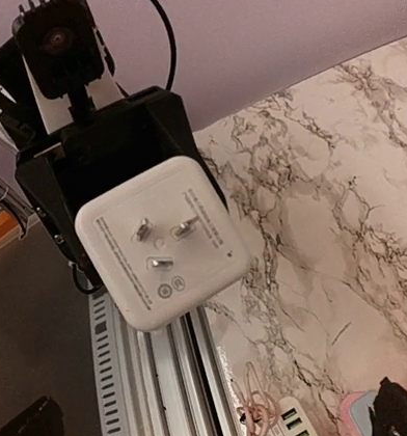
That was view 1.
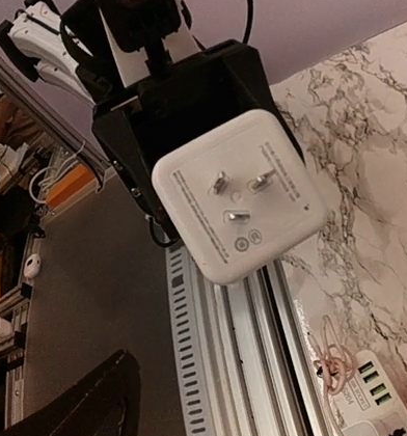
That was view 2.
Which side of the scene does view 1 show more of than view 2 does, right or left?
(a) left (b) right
b
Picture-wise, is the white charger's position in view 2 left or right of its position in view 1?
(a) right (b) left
a
